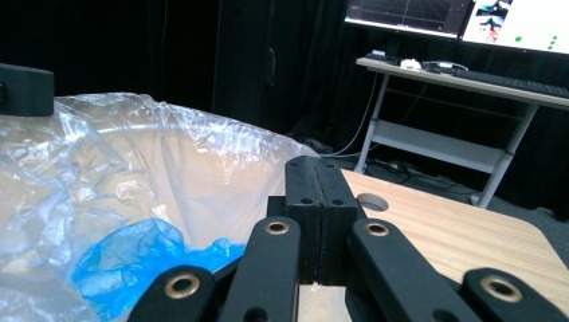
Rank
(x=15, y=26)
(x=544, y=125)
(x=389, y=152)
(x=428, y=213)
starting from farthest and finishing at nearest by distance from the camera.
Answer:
(x=389, y=152) > (x=544, y=125) > (x=15, y=26) > (x=428, y=213)

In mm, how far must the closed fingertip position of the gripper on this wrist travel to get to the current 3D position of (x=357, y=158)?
2043

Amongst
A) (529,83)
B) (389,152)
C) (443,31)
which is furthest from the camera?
(389,152)

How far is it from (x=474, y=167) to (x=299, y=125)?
122.3 cm

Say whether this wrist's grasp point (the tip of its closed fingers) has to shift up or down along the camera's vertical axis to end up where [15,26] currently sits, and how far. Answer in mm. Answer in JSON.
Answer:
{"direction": "up", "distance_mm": 474}

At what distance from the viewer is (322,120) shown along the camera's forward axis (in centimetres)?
227.0

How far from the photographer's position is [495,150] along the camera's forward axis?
1.620m

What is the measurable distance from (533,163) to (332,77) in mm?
1358

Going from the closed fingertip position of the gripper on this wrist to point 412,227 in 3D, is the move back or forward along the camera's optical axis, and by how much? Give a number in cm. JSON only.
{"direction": "forward", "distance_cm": 29.3}

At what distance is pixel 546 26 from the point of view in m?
1.338

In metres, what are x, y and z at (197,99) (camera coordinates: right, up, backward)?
(-0.454, 0.320, -1.537)

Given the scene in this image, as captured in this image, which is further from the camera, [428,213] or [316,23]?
[316,23]

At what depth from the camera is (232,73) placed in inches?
58.77

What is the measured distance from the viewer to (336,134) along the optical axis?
2183 millimetres

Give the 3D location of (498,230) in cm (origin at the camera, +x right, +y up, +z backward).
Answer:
(31.7, -10.3, -42.7)

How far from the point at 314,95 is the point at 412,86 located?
70.0cm

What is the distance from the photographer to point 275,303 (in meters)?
0.049

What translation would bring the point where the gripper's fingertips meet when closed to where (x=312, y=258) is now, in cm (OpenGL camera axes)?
(-0.1, -2.1, 3.2)

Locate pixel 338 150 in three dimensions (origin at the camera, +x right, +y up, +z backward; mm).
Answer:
(409, 73, -2180)

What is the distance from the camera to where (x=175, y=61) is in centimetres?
145.9

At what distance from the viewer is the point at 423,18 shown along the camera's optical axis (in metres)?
1.546

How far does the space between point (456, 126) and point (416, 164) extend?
38.9 centimetres

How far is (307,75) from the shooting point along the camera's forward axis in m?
2.152

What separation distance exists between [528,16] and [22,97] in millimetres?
1874

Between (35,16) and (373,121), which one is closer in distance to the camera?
(35,16)

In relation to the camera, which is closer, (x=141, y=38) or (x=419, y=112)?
(x=141, y=38)

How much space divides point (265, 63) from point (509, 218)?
1.295 m
